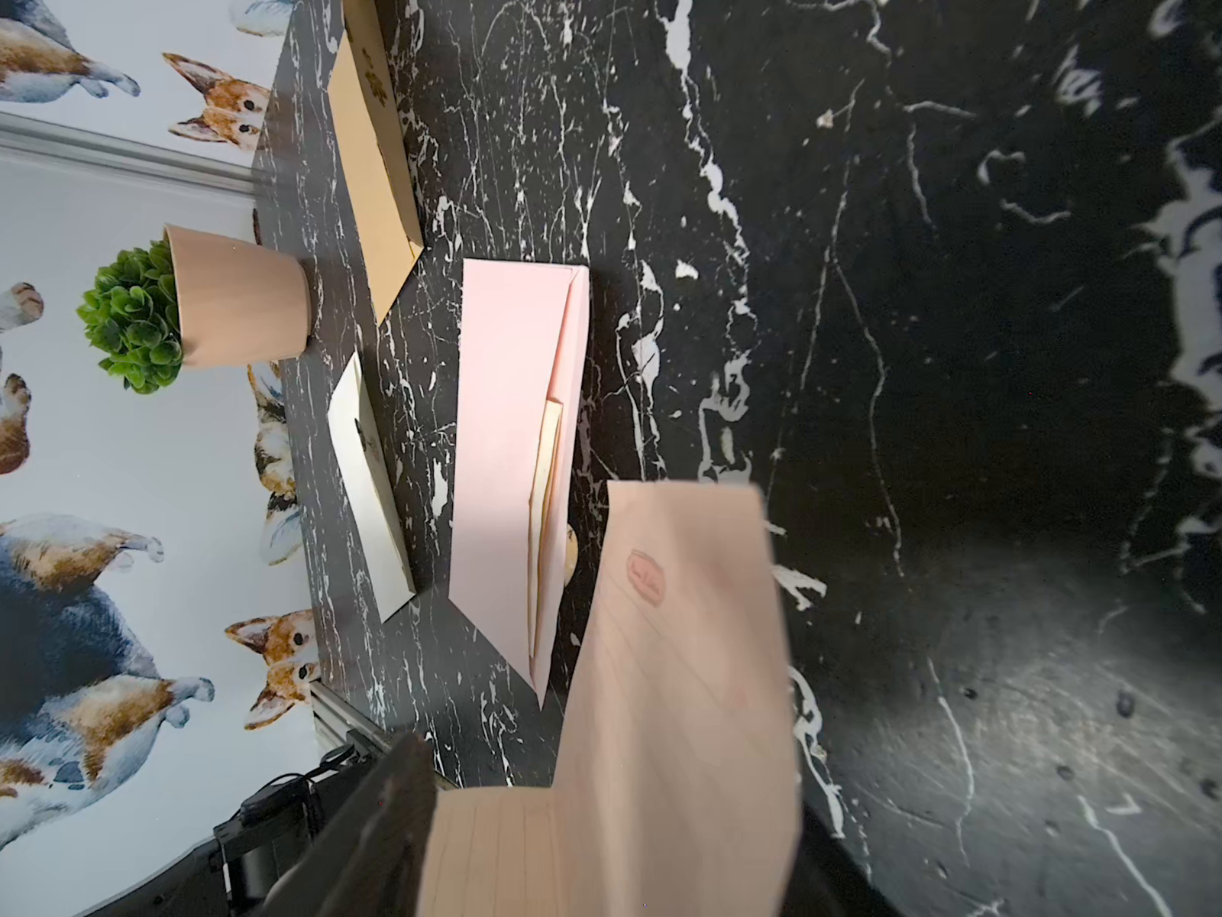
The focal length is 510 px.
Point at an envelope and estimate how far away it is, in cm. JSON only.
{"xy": [524, 303], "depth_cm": 27.0}
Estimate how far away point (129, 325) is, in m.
0.49
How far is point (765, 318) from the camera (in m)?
0.17
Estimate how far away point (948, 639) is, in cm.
14.2
